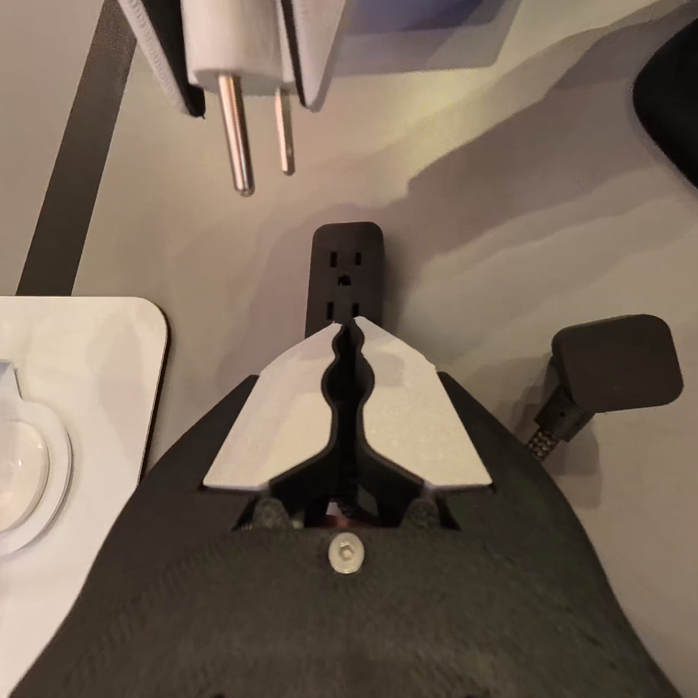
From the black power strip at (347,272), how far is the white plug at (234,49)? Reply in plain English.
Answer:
The black power strip at (347,272) and the white plug at (234,49) are 3.9 inches apart.
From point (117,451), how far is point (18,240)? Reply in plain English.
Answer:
Point (117,451) and point (18,240) are 7.5 inches apart.
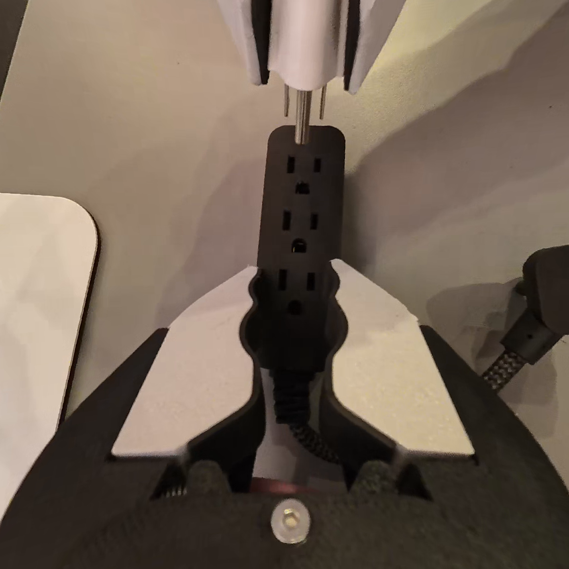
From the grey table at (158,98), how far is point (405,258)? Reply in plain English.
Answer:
The grey table at (158,98) and point (405,258) are 6.8 inches apart.
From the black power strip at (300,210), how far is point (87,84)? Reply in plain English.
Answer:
The black power strip at (300,210) and point (87,84) are 6.5 inches apart.
